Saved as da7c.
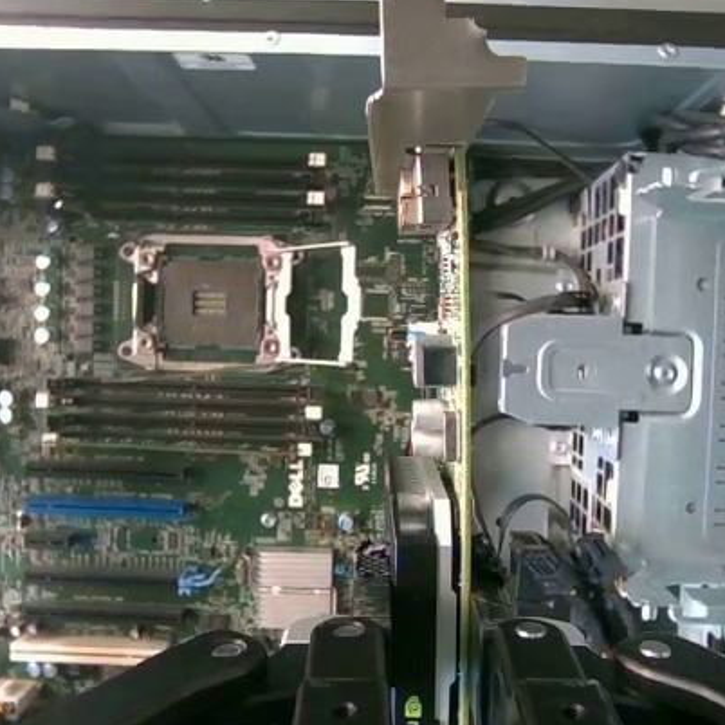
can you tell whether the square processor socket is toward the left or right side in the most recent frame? Left
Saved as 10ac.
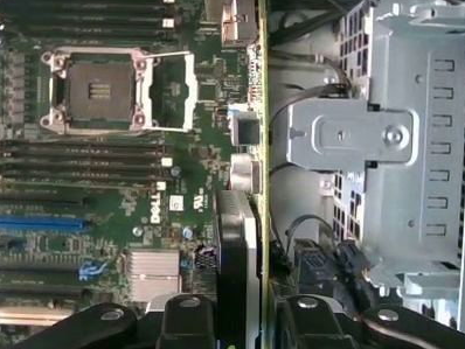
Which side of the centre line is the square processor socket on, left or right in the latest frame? Left
